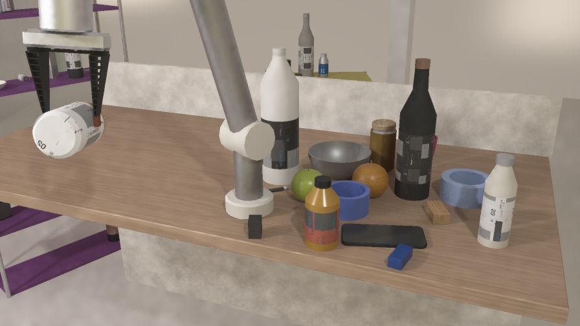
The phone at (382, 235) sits 3 ft from the camera.
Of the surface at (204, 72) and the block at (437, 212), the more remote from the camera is the surface at (204, 72).
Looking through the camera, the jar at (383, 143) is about 4 ft away.
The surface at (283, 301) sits 6 ft from the camera.
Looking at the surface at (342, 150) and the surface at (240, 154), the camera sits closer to the surface at (240, 154).
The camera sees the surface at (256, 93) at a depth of 6 ft.
